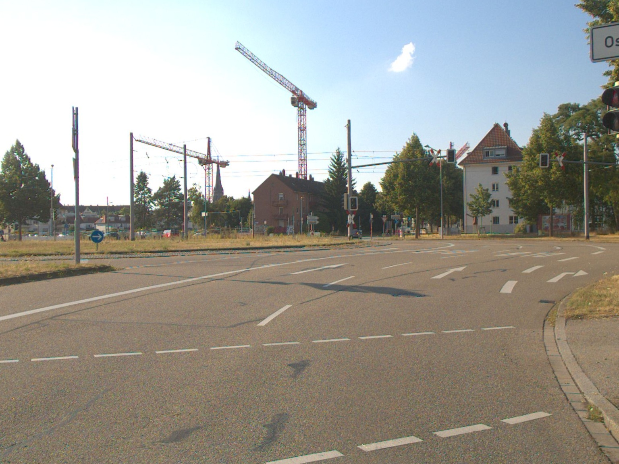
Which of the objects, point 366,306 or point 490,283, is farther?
point 490,283

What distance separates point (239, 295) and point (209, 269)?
7762 mm

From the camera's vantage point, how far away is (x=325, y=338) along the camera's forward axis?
29.3 ft

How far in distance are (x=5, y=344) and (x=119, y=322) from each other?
7.02 ft

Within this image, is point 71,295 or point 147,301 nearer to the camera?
point 147,301

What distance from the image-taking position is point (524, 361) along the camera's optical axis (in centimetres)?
756

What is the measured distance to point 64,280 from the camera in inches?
697

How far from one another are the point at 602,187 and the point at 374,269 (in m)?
49.2

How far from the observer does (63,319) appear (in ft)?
34.6

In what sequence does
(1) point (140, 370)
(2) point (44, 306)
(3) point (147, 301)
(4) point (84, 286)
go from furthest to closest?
(4) point (84, 286) > (3) point (147, 301) > (2) point (44, 306) > (1) point (140, 370)

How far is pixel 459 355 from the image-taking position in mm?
7875

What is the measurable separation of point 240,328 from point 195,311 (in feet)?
7.12

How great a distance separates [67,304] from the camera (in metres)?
12.5

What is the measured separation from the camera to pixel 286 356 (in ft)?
25.1

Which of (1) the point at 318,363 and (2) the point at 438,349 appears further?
(2) the point at 438,349

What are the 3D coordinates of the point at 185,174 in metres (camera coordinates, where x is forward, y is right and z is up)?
(61.09, -11.74, 5.19)

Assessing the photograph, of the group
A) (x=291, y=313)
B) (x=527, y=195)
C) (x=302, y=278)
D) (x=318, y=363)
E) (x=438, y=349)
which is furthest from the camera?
(x=527, y=195)

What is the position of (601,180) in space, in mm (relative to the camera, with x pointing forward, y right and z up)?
(63451, 28127, 4756)

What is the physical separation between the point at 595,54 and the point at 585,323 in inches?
165

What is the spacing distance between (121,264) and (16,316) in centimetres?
1360

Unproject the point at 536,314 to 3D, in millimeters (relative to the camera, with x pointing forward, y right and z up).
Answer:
(11241, 3862, -1342)

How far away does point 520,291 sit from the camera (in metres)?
15.0

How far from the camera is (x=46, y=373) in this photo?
6.60 m
